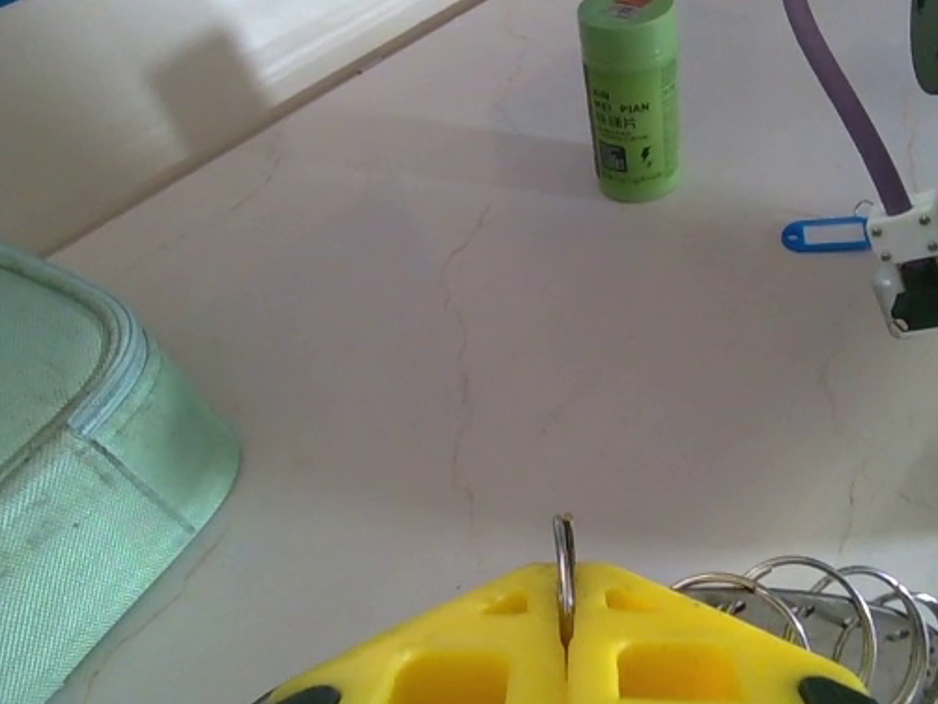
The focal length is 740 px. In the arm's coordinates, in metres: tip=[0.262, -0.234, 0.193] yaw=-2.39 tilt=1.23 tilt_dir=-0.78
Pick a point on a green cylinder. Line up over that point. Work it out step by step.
Green cylinder: pixel (625, 23)
Spot straight below the gripper: below the picture
Gap right in the picture ≈ 0.023 m
Gap up in the picture ≈ 0.314 m
Picture right, in the arm's axes = (cos(yaw), sin(yaw)) = (cos(-2.39), sin(-2.39)) = (-0.731, -0.683)
Picture up, in the arm's axes = (-sin(yaw), cos(yaw)) = (0.683, -0.731)
Move = gap right × picture right + gap up × picture up = 0.023 × (-0.731, -0.683) + 0.314 × (0.683, -0.731) = (0.198, -0.245) m
Target = tip + move = (0.262, -0.234) + (0.198, -0.245) = (0.460, -0.479) m
Length of the move = √(0.198² + (-0.245)²) = 0.315 m
Lined up before moving (within 0.02 m)? 0.315 ≥ 0.02, so no
